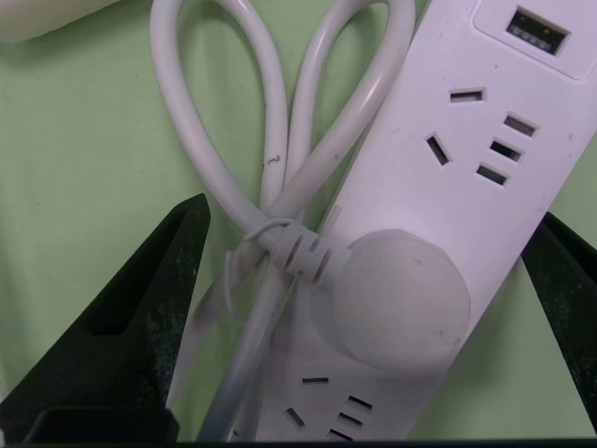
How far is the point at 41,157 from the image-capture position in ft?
0.476

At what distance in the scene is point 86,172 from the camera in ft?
0.471

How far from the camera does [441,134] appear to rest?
9.1 centimetres

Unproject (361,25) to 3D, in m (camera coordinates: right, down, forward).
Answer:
(0.019, -0.059, 0.118)

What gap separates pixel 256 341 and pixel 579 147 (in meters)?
0.088

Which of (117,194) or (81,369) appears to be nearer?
(81,369)

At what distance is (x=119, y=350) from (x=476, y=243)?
0.081 metres

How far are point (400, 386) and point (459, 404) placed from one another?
0.175ft

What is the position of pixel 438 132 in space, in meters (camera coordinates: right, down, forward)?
(0.033, -0.021, 0.092)

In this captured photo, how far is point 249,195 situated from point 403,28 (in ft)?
0.232

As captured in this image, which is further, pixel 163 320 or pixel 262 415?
pixel 262 415

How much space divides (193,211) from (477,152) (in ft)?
0.244

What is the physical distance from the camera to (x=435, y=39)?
0.088 meters

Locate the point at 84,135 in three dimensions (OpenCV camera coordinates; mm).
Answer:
(-71, -30, 141)

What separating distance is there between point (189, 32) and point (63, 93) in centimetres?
4.8

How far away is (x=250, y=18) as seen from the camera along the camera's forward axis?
11.7cm

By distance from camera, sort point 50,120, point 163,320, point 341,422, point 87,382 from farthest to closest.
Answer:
1. point 50,120
2. point 341,422
3. point 163,320
4. point 87,382

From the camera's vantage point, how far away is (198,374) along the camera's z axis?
154 mm

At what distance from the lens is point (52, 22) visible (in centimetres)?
12.0

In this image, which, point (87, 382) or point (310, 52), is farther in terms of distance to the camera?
point (310, 52)

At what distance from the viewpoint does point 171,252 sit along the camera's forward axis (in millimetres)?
96

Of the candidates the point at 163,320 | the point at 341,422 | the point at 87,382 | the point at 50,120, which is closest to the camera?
the point at 87,382

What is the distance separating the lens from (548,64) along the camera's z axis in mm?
84
